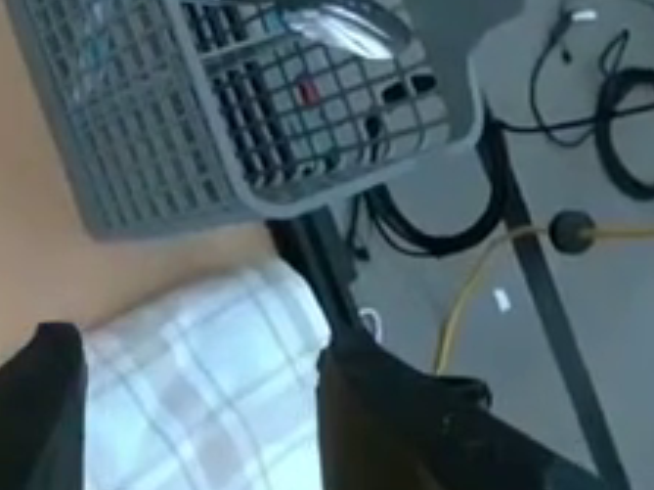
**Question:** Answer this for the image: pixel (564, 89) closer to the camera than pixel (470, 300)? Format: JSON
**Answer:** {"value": false}

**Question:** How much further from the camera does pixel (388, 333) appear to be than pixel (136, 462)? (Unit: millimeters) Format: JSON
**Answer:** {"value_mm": 1182}

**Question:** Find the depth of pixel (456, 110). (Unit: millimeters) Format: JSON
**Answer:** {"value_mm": 362}

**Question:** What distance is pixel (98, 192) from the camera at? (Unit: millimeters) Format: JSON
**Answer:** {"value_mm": 411}

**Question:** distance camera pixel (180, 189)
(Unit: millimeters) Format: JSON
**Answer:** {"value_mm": 361}

